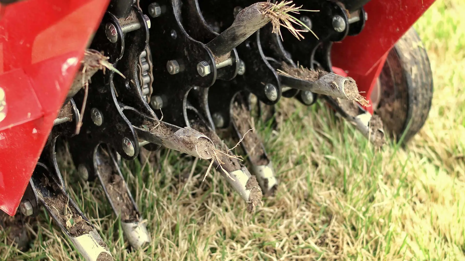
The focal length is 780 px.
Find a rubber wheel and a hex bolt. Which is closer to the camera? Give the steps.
Rubber wheel: at (405, 88), depth ≈ 113.4 cm
Hex bolt: at (123, 29), depth ≈ 83.4 cm
Comparison: 83.4 < 113.4
Answer: hex bolt
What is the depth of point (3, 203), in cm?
82.8
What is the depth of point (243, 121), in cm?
106.8
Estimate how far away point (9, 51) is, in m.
0.74
